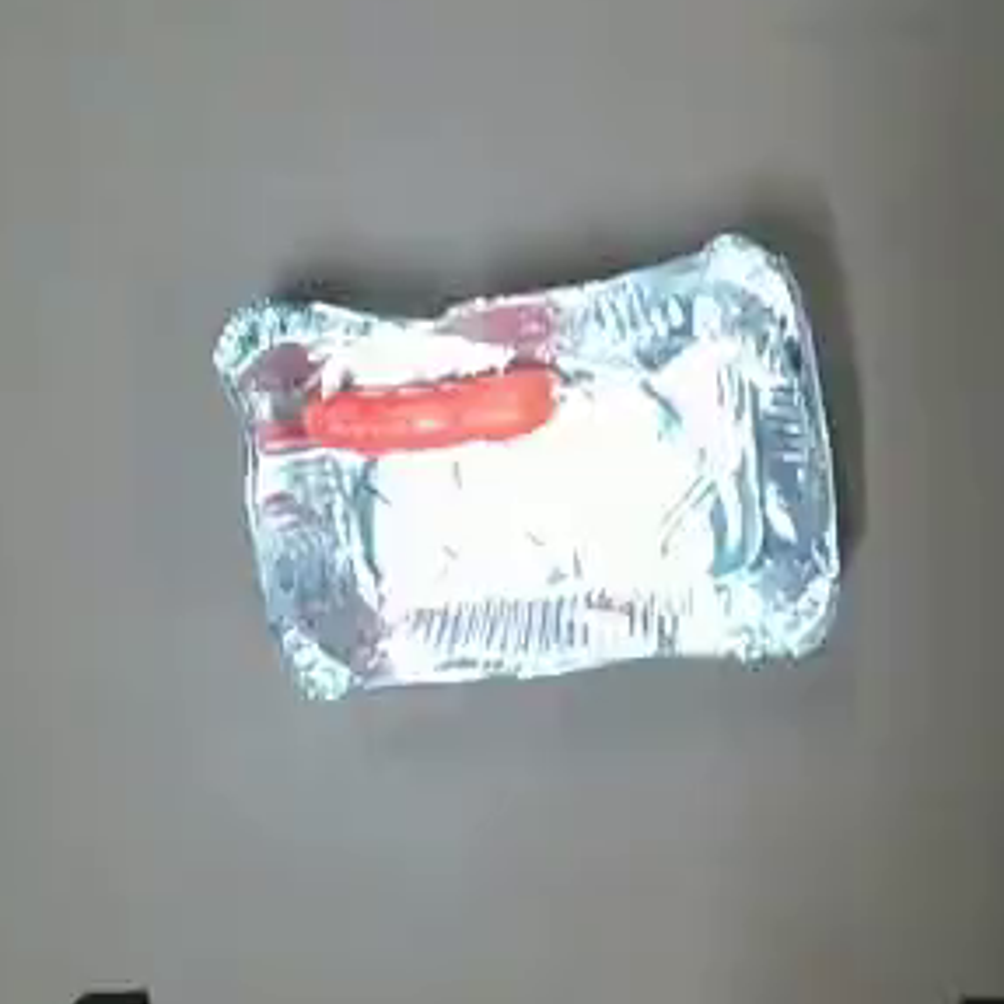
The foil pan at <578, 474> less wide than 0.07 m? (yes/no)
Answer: No.
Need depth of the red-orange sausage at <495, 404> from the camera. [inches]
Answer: 20.6 in.
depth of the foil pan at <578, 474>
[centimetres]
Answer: 53.4 cm.
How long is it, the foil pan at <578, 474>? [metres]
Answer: 0.226 m.
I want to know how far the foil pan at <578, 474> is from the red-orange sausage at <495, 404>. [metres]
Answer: 0.042 m.
